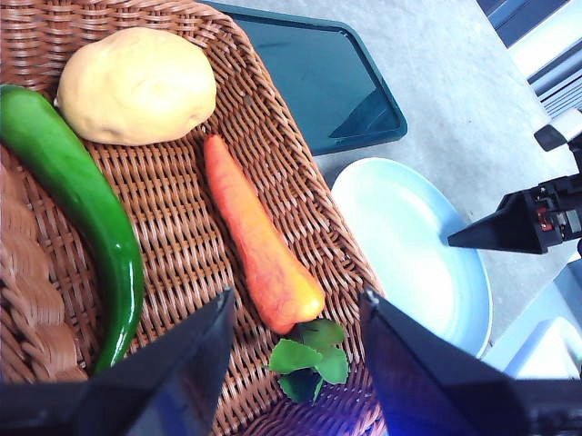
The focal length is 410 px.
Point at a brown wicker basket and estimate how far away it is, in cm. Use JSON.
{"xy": [300, 195], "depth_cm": 28.9}
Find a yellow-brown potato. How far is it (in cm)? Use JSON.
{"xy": [137, 86], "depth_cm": 22.8}
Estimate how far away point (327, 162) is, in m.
0.401
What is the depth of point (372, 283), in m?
0.276
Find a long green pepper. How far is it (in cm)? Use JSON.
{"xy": [82, 210], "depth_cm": 21.5}
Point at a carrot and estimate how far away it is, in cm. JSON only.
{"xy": [258, 241], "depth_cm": 26.0}
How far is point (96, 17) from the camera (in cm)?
25.4
